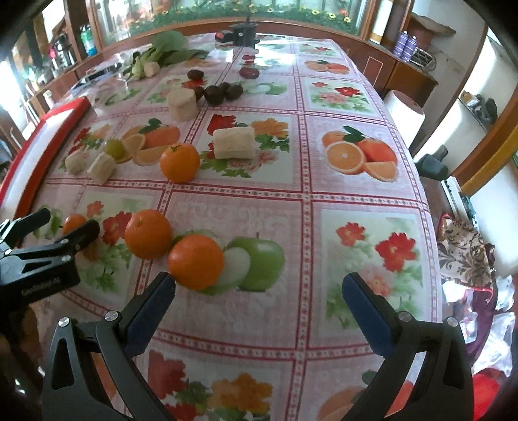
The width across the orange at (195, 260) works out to 3 centimeters.
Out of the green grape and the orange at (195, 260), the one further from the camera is the green grape.
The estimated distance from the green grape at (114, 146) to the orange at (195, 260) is 17 centimeters.
